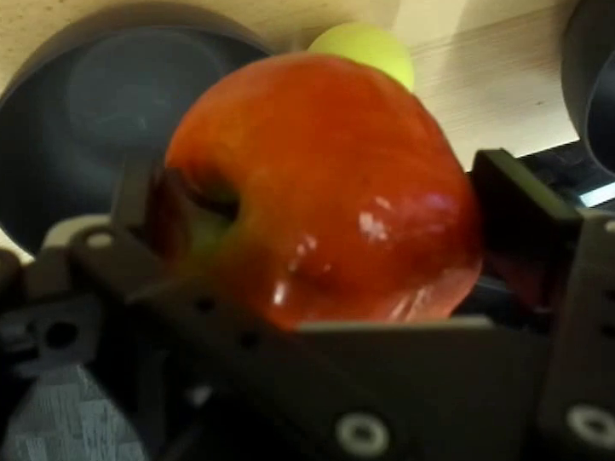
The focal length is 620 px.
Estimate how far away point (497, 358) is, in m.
0.087
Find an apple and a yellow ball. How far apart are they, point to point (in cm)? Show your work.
Apple: pixel (308, 148), depth ≈ 13.2 cm
Yellow ball: pixel (358, 42), depth ≈ 31.5 cm
Gap in the image plane ≈ 7.7 cm
Depth gap = 31.5 - 13.2 = 18.3 cm
Straight-line distance = √(gap in the image plane² + depth gap²) = √(7.7² + 18.3²) = 19.9 cm
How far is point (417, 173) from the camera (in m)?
0.132
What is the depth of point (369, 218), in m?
0.125
